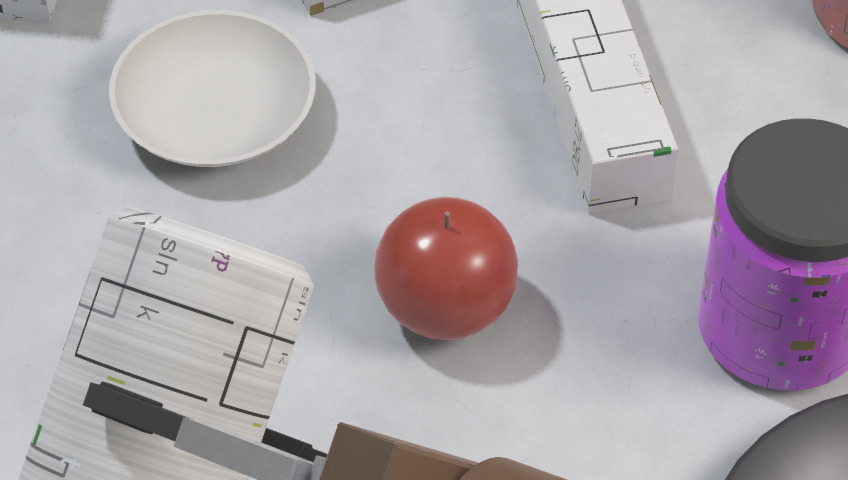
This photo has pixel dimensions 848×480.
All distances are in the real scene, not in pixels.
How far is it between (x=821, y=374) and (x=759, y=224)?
0.106 meters

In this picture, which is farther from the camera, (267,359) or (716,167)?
(716,167)

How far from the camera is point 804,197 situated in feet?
3.507

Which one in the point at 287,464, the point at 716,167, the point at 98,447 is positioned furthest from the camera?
the point at 716,167

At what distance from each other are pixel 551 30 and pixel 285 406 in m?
0.247

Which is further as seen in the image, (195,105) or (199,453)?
(195,105)

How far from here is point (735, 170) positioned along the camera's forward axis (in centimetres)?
107.9

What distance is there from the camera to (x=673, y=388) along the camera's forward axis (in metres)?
1.144

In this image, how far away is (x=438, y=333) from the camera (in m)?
1.133

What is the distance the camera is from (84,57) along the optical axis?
1.274m

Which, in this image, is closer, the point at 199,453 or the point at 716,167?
the point at 199,453

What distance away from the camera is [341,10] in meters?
1.296

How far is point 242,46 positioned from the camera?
126.6cm

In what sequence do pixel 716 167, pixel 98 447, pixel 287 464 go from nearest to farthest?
pixel 287 464 < pixel 98 447 < pixel 716 167

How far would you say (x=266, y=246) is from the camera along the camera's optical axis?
1.196 meters

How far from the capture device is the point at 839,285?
3.525 feet

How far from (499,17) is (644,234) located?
0.164 m

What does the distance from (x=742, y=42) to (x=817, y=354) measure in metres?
0.231

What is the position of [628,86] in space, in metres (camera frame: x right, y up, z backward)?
(0.103, 0.077, -1.208)

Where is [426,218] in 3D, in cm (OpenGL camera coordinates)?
(0.1, 1.0, -112.8)

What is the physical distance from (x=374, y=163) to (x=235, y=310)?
331 millimetres

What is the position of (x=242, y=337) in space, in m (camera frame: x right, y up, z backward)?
(-0.069, -0.037, -0.911)

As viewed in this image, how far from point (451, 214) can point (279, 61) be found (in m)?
0.176
